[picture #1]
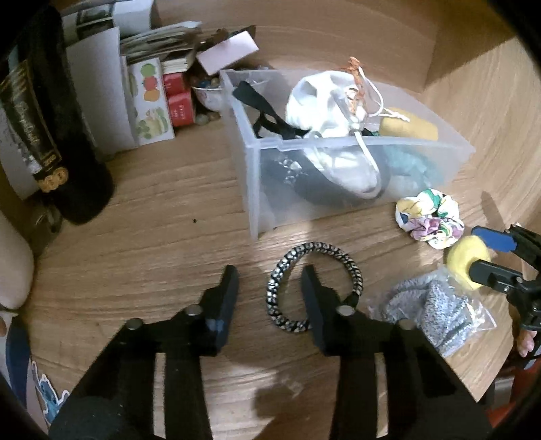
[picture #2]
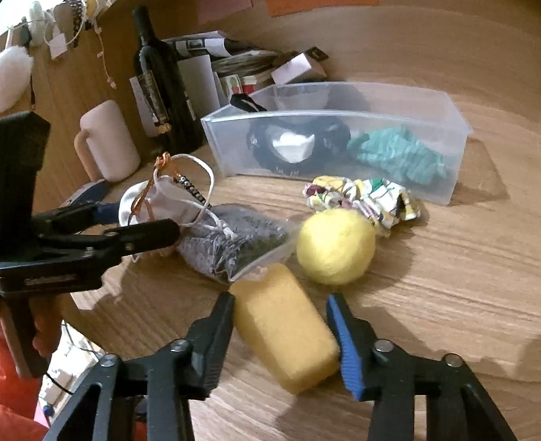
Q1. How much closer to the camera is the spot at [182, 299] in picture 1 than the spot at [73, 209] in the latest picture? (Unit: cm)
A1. 4.7

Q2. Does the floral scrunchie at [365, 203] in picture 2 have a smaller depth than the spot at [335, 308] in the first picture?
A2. no

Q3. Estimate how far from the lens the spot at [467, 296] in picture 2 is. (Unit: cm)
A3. 10.9

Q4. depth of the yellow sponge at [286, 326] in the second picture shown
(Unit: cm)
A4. 9.8

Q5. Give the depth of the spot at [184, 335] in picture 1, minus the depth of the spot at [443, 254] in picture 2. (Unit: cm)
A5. -7.5

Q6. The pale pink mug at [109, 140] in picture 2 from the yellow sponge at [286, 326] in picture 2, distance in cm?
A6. 42.7

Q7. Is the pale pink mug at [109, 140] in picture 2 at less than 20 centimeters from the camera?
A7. no

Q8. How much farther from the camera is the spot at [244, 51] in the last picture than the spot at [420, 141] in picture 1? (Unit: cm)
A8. 25.9

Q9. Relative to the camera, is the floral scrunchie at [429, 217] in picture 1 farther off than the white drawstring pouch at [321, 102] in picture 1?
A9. yes

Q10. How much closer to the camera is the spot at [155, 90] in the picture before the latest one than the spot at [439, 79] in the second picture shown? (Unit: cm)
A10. 11.2

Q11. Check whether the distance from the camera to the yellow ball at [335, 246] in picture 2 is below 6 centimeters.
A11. no

